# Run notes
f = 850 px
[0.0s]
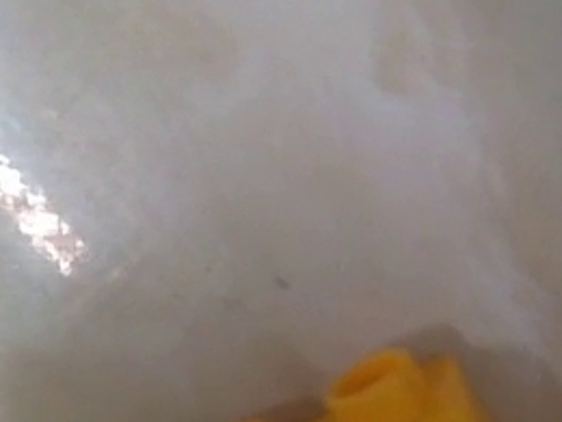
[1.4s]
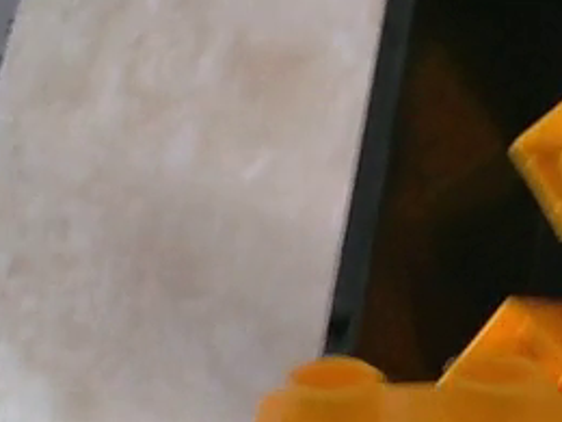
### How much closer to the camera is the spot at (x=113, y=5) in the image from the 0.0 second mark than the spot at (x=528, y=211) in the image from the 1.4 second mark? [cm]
16.2 centimeters

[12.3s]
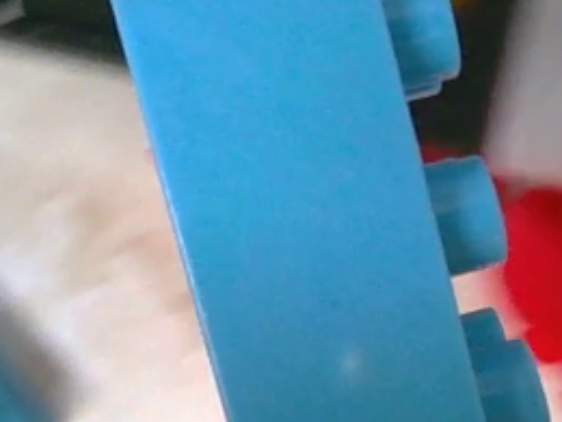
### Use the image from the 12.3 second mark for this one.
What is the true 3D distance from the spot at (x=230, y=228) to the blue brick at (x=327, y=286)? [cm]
Roughly 0.9 centimeters

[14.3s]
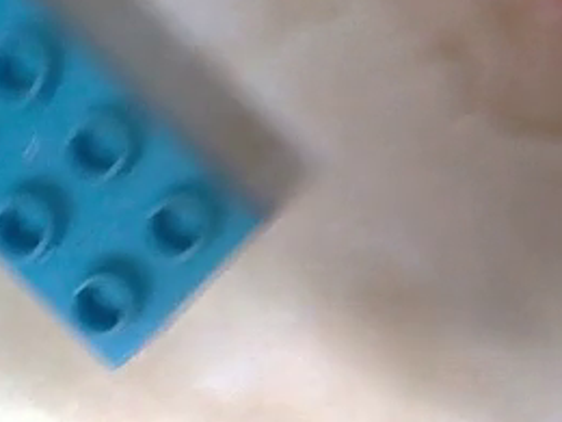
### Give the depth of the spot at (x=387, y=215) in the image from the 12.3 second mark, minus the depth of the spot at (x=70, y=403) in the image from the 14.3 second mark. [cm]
-8.8 centimeters

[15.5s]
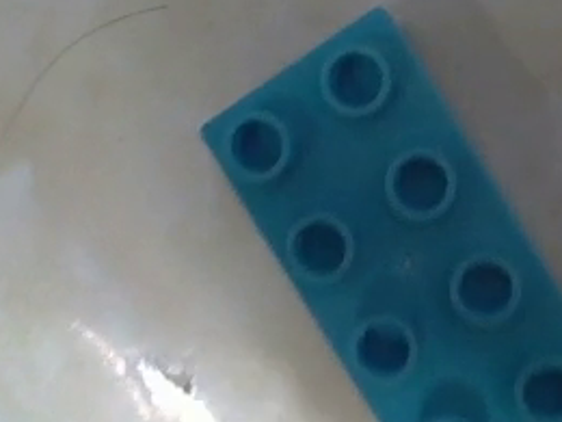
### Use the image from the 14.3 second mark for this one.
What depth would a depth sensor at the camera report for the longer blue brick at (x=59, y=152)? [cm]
Roughly 13.1 centimeters

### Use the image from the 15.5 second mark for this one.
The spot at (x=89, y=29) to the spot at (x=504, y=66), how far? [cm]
Roughly 6.9 centimeters

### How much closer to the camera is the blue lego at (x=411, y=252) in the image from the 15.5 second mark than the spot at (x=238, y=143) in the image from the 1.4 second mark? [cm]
24.3 centimeters

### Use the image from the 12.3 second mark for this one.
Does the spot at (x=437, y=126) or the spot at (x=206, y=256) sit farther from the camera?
The spot at (x=437, y=126)

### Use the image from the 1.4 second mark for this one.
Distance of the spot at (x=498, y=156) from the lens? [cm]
Roughly 23.2 centimeters

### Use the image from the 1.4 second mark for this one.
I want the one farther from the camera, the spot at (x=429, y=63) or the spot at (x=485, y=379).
The spot at (x=429, y=63)

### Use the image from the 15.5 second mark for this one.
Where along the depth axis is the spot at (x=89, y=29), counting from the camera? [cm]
Roughly 14.8 centimeters

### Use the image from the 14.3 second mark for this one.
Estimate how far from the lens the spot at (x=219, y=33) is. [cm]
Roughly 14.7 centimeters

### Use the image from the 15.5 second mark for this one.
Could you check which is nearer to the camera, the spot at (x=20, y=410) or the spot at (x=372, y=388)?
The spot at (x=372, y=388)

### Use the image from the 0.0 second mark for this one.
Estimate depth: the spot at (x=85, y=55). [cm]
Roughly 8.5 centimeters

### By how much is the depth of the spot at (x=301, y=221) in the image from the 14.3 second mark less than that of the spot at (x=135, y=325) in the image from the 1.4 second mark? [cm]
24.1 centimeters

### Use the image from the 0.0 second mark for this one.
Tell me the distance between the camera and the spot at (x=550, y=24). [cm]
Roughly 8.1 centimeters

